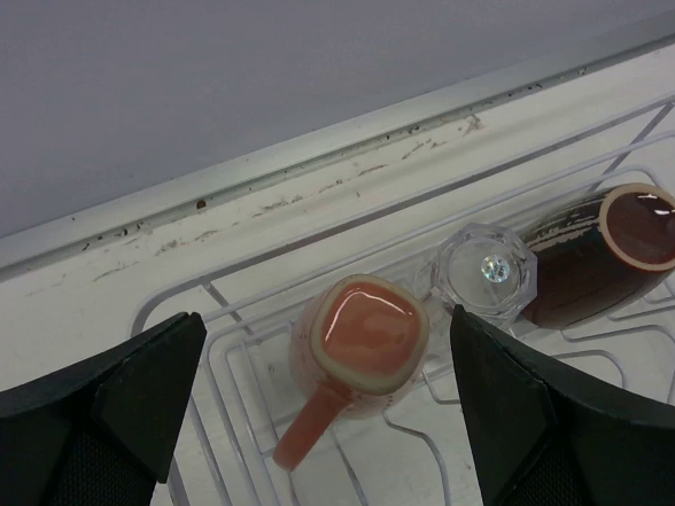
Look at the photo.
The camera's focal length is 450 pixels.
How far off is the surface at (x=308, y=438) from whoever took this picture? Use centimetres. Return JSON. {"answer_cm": 18.2}
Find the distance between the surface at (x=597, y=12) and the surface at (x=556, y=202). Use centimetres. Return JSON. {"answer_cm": 16.0}
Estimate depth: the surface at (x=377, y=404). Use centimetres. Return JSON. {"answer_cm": 17.9}
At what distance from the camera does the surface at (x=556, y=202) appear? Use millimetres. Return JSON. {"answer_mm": 311}
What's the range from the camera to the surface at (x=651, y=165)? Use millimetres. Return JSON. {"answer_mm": 325}
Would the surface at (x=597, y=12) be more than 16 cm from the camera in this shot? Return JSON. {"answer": true}
